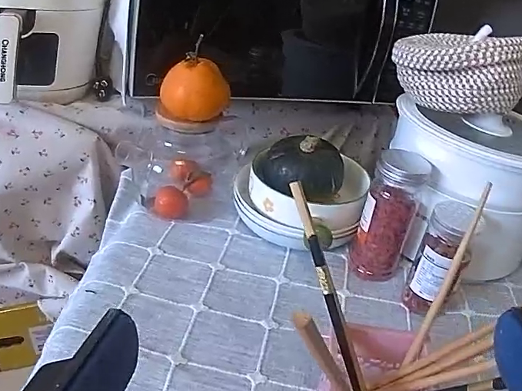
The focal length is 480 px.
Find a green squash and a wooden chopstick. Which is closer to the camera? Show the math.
Green squash: pixel (312, 161), depth ≈ 57.0 cm
Wooden chopstick: pixel (453, 269), depth ≈ 33.8 cm
Compare the depths: 33.8 < 57.0
Answer: wooden chopstick
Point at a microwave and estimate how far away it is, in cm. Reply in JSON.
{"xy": [300, 9], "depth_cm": 62.7}
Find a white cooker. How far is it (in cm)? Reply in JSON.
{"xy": [509, 151], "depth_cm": 51.2}
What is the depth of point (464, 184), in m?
0.506
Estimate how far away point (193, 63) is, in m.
0.513
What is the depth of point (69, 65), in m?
0.593
